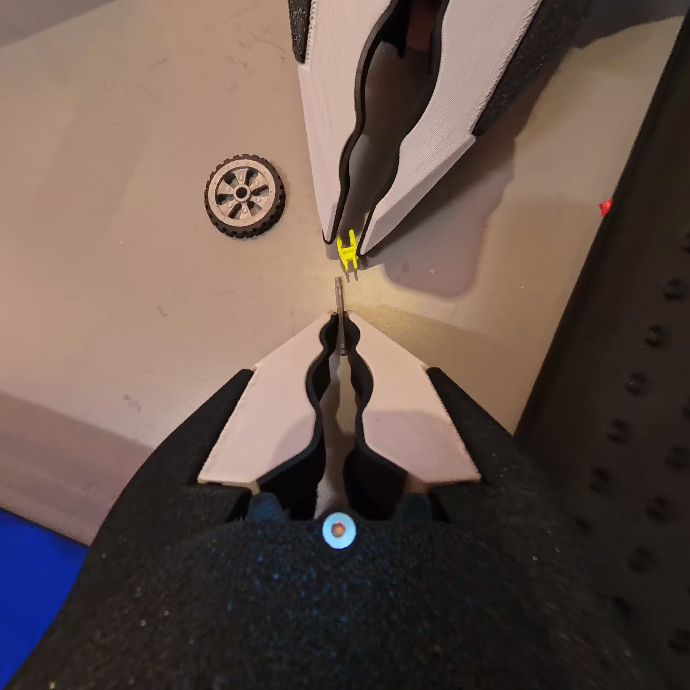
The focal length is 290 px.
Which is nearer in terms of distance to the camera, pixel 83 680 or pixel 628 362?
pixel 83 680

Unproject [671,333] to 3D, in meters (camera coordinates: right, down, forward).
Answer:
(0.137, -0.005, 0.121)

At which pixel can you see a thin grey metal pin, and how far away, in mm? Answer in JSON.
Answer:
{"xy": [339, 298], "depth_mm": 155}

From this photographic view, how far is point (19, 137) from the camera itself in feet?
0.60

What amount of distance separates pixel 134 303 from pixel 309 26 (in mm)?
155

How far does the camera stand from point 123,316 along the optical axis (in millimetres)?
167

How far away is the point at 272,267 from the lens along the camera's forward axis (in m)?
0.16

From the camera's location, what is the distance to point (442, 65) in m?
0.09

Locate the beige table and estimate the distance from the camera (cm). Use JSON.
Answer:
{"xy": [112, 298], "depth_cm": 16.9}

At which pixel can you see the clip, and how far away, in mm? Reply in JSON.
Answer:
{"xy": [348, 251], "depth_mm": 145}

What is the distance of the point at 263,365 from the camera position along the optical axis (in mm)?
97

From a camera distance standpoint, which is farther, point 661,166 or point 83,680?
point 661,166

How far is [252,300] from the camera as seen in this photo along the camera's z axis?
0.16 m

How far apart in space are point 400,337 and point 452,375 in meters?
0.03

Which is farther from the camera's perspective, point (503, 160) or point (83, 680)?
point (503, 160)

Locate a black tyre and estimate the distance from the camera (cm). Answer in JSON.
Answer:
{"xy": [244, 196], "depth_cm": 16.6}

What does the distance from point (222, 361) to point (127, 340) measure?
5.8 centimetres

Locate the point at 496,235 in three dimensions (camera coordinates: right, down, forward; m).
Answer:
(0.079, -0.057, 0.151)

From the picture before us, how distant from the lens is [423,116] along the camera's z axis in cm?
10.1

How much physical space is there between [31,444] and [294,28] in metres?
0.24

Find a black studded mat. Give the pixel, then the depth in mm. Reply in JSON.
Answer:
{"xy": [634, 336], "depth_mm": 123}

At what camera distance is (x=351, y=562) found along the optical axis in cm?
4.8
